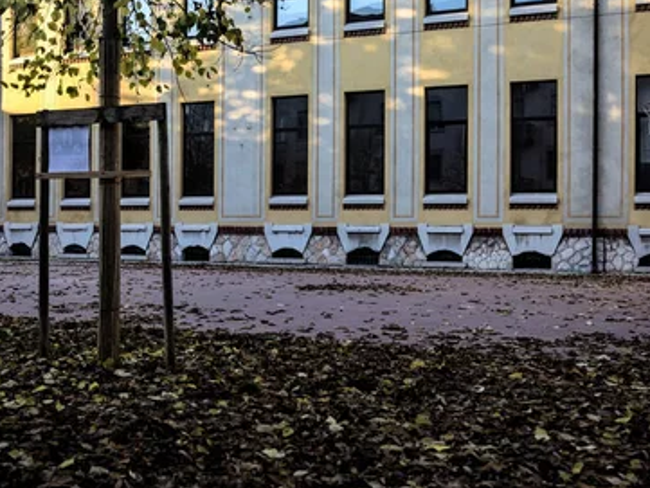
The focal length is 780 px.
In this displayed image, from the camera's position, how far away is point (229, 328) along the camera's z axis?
8015 millimetres

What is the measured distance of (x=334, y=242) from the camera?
1933 centimetres

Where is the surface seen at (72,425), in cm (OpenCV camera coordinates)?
(-134, 97, 409)

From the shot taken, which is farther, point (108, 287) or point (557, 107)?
point (557, 107)

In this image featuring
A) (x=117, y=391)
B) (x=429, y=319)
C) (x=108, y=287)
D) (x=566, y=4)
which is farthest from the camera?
(x=566, y=4)

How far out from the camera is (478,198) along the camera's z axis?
18.2m

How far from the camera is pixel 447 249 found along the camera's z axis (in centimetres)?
1841

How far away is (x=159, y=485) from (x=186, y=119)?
1861 centimetres

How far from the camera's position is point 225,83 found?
20.5m

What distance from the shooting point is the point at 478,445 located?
3836mm

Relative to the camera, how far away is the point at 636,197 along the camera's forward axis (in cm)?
1711

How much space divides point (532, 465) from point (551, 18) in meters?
16.0

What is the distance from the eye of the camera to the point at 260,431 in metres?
4.05

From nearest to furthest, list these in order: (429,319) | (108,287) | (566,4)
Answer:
(108,287) < (429,319) < (566,4)

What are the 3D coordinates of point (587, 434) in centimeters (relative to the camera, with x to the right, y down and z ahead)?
(135, 98, 407)

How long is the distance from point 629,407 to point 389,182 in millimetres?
14402

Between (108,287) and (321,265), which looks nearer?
(108,287)

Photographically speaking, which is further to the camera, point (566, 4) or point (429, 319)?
point (566, 4)

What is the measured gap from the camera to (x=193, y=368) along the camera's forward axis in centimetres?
568

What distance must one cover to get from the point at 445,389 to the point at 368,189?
14.4 metres

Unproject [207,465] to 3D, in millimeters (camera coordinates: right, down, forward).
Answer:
(-525, 991, 3467)

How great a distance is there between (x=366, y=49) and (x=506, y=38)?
3374 millimetres

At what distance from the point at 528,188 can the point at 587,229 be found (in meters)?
1.60
